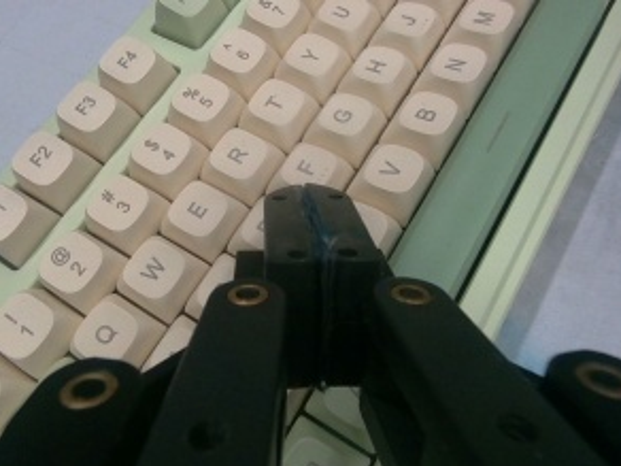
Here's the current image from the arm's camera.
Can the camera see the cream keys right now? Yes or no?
yes

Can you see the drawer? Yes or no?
no

